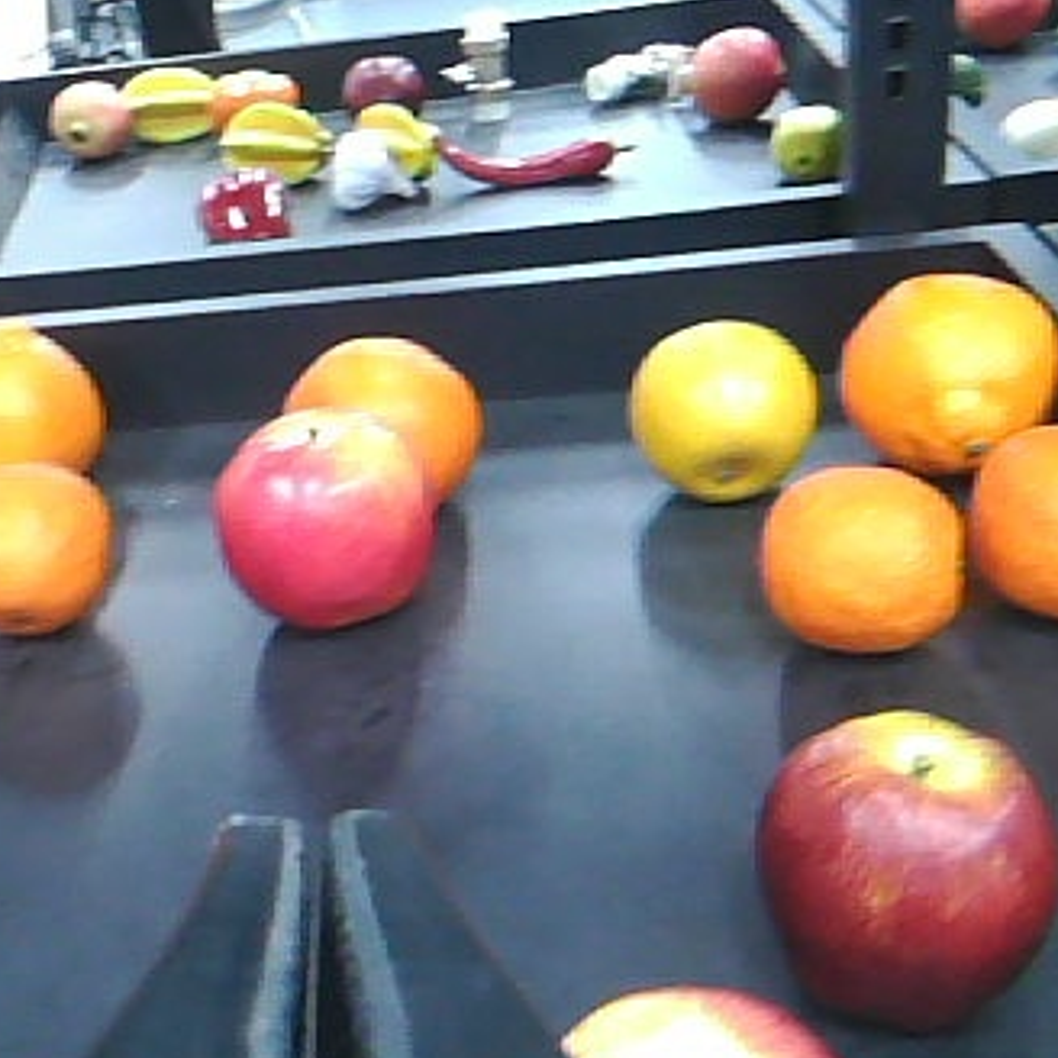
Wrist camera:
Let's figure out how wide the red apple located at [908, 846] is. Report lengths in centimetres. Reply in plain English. Side to side, the width of the red apple located at [908, 846] is about 7.6 centimetres.
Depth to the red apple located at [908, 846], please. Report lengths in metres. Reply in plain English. The range from the camera to the red apple located at [908, 846] is 0.416 metres.
